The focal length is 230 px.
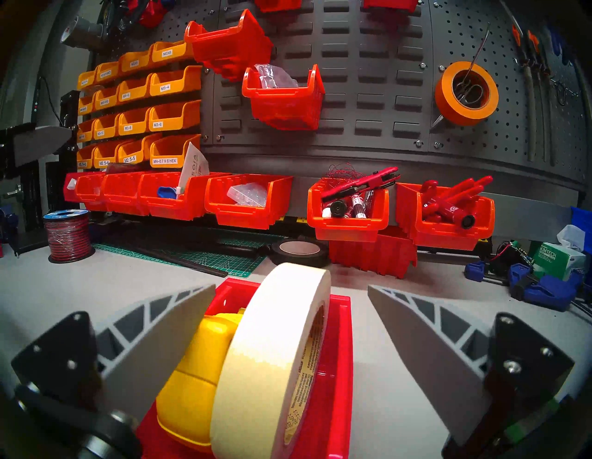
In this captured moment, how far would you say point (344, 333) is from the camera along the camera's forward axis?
0.134 m

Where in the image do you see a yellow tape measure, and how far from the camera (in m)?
(194, 368), 0.090 m

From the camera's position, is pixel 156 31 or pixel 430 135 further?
pixel 156 31

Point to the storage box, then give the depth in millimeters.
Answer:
(340,336), 133 millimeters

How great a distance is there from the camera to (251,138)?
1.570ft

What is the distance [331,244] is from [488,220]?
0.243m

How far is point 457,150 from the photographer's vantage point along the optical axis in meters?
0.393

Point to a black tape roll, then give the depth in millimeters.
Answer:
(299, 252), 420 millimeters

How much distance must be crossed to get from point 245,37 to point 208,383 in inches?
16.67

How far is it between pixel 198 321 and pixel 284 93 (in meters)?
0.301

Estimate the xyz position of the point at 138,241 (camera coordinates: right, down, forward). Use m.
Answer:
(-0.347, 0.032, 0.480)

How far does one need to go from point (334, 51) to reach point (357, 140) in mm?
183

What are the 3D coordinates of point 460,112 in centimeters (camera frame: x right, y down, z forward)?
(28.6, -19.5, 33.1)

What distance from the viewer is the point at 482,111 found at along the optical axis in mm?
322

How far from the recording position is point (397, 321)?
0.085 m

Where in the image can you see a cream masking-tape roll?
[272, 353]

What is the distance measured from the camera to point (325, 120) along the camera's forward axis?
43.5 centimetres

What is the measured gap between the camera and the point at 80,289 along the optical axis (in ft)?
0.895

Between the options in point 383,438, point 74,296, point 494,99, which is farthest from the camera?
point 494,99

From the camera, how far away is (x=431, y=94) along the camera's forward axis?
1.252 ft

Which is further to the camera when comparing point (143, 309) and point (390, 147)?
point (390, 147)
